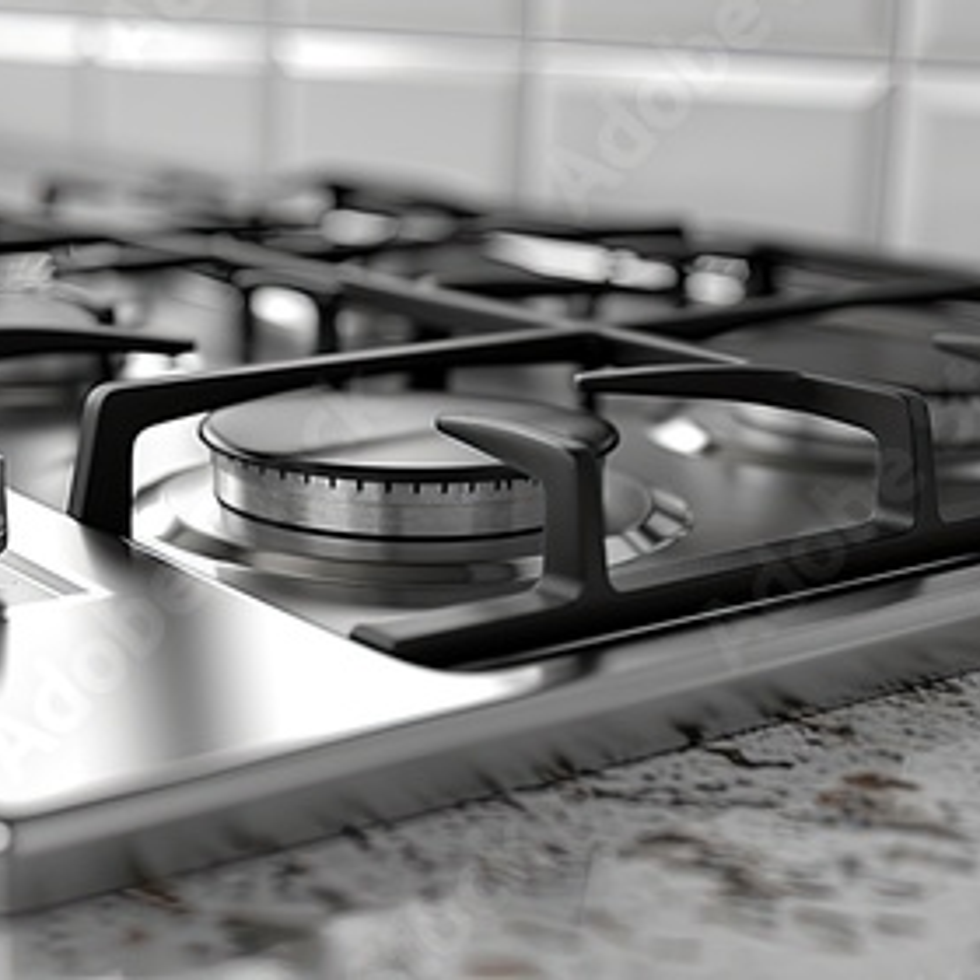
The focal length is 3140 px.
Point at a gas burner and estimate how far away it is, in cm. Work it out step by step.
Location: (386, 561)
Edges: (141, 533), (687, 533)
Span in the image = 687 - 141 = 546 px
True span ≈ 10.4 cm
Depth = focal length × true span / span in the image = 3140 × 10.4 / 546 = 59.8 cm
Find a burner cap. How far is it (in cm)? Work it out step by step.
Location: (376, 463)
Edges: (215, 456), (614, 439)
Span in the image = √((614 - 215)² + (456 - 439)²) = 399 px
True span ≈ 7.7 cm
Depth = focal length × true span / span in the image = 3140 × 7.7 / 399 = 60.6 cm
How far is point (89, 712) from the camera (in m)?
0.509
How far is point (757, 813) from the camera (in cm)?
51.4
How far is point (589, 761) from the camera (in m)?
0.528
